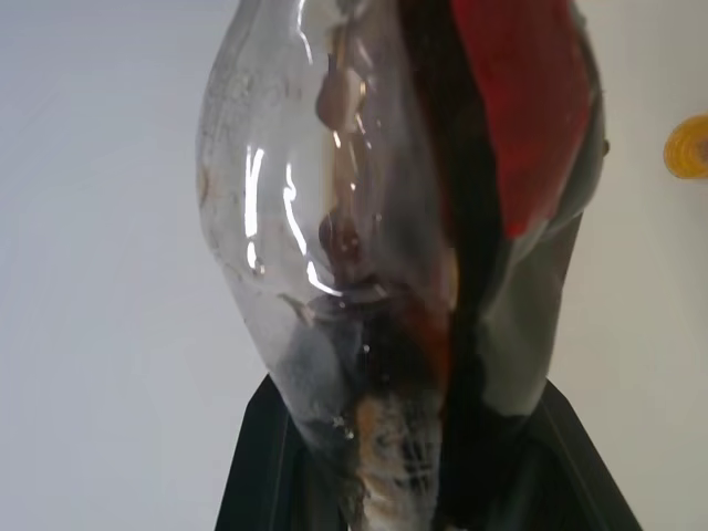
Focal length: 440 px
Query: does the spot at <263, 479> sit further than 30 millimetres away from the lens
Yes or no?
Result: yes
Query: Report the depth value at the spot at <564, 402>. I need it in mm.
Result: 73
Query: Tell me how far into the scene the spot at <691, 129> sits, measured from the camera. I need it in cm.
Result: 21.8
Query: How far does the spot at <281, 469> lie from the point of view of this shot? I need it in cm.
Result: 6.0
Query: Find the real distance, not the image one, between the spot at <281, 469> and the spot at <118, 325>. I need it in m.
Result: 0.411
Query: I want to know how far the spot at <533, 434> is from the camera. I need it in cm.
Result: 6.8
